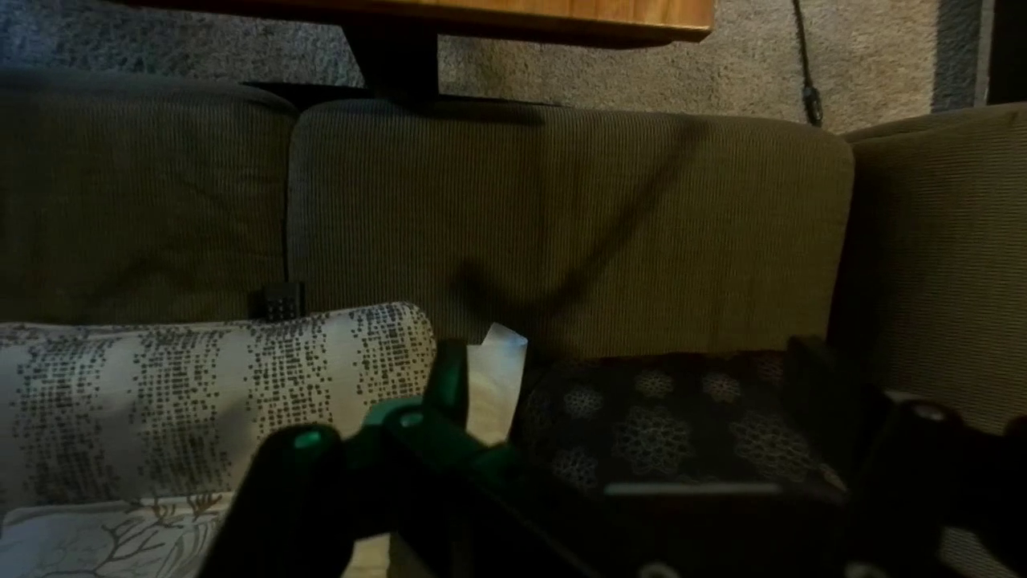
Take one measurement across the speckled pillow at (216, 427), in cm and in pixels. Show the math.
Actual span ≈ 19.6 cm
Edge pixels: (212, 323), (220, 491)
Span in pixels = √((220 − 212)² + (491 − 323)²) = 168 px
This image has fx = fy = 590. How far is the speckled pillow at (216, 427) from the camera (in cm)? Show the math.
Distance = focal length × actual span ÷ span in pixels = 590 × 19.6 ÷ 168 = 68.8 cm
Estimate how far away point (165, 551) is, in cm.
60.5
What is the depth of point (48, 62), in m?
1.128
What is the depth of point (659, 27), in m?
0.533
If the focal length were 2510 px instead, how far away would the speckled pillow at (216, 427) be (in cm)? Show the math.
Distance = focal length × actual span ÷ span in pixels = 2510 × 19.6 ÷ 168 = 292.8 cm
